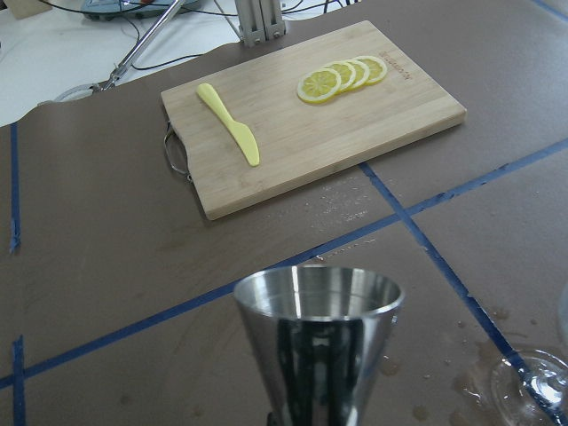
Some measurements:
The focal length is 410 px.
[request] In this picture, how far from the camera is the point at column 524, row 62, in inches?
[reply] 21.7in
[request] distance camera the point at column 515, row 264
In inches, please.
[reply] 15.2in
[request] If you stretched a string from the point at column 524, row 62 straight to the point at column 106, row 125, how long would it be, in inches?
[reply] 22.7in
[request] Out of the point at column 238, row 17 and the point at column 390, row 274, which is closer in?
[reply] The point at column 390, row 274
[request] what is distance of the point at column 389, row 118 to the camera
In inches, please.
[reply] 19.5in
